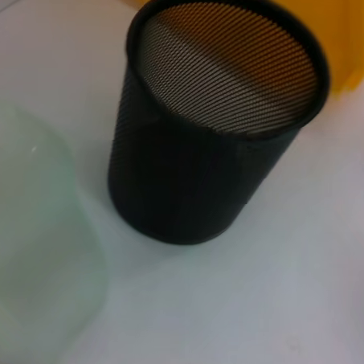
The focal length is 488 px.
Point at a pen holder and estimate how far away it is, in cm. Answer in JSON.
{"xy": [214, 144], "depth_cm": 18.6}
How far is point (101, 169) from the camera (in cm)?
29.1
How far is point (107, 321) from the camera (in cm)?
24.6
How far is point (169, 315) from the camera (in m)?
0.251
